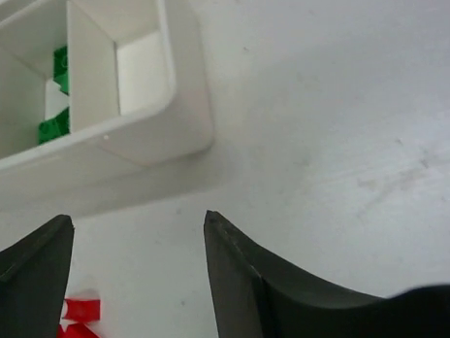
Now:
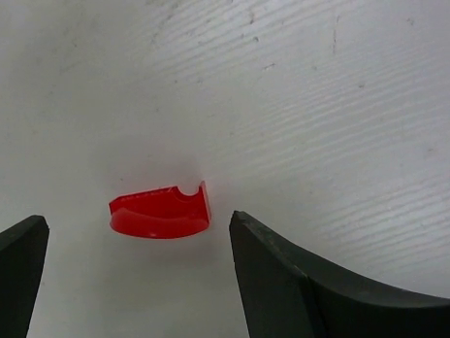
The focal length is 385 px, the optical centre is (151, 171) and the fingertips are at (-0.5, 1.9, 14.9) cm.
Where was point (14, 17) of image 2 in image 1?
[240, 171]
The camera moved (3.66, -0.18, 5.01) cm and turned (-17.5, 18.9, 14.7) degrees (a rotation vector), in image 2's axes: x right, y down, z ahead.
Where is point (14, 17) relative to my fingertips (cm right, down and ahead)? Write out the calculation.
In image 1: (240, 171)
Lens distortion: small
Without the rotation = (240, 171) rotated by (17.5, -18.9, -14.7) degrees = (94, 44)
Shift in x = 94 - 14 = 80 px
Pixels from centre = 94 - 151 = -57 px
Depth = (focal length · move right - pixels from centre · move ahead) / shift = (385 · 3.66 - (-57) · 5.01) / 80 = (1409.1 - (-285.57)) / 80 = 1694.67 / 80 = 21.2 cm
Right of the camera = (x - centre x) · depth / focal length = (14 - 151) · 21.2 / 385 = -7.5 cm
Down from the camera = (y - centre y) · depth / focal length = (17 - 171) · 21.2 / 385 = -8.5 cm
Offset = (right, down, depth) - fingertips = (-7.5, -8.5, 21.2) - (-0.5, 1.9, 14.9) = (-7.0, -10.4, 6.3) cm
Would closing now pinch that exact spot? no
